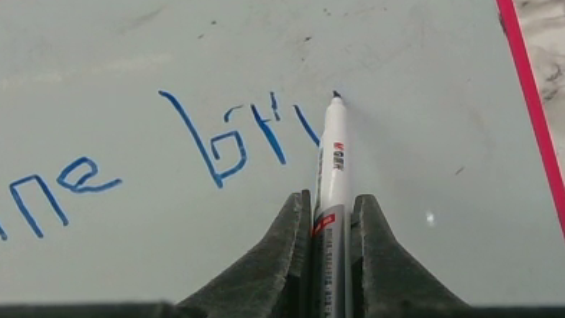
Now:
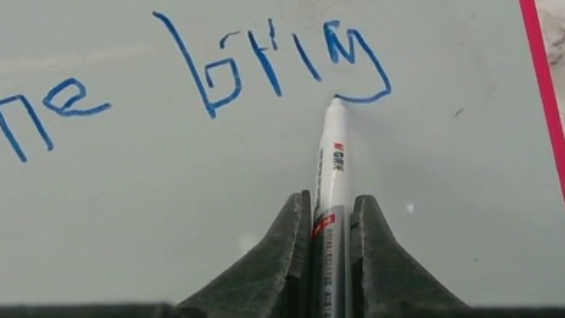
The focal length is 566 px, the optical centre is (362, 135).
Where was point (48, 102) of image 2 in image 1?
[62, 181]
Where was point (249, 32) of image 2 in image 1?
[252, 105]
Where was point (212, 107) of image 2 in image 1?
[219, 177]
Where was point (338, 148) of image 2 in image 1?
moved
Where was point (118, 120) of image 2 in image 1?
[129, 194]
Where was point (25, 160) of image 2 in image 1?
[41, 236]
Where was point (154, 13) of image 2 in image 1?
[160, 92]
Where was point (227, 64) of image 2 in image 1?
[232, 136]
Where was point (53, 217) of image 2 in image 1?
[70, 289]
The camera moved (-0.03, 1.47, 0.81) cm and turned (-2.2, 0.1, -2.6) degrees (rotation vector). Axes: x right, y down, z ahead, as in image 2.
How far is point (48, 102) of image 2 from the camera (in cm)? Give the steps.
In image 1: (62, 181)
Lens distortion: small
Without the rotation = (62, 181) rotated by (2.2, -0.1, 2.6) degrees = (60, 146)
Parallax in y = 146 − 102 = 44 px
Pixels from centre = 146 − 135 = 11 px
Depth = (focal length × move down − pixels from centre × move ahead) ÷ parallax = (566 × 1.47 − 11 × 0.81) ÷ 44 = (832.02 − 8.91) ÷ 44 = 823.11 ÷ 44 = 18.7 cm
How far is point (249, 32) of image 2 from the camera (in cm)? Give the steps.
In image 1: (252, 105)
Lens distortion: small
Without the rotation = (252, 105) rotated by (2.2, -0.1, 2.6) degrees = (253, 78)
Parallax in y = 78 − 32 = 46 px
Pixels from centre = 78 − 135 = -57 px
Depth = (focal length × move down − pixels from centre × move ahead) ÷ parallax = (566 × 1.47 − (-57) × 0.81) ÷ 46 = (832.02 − (-46.17)) ÷ 46 = 878.19 ÷ 46 = 19.1 cm
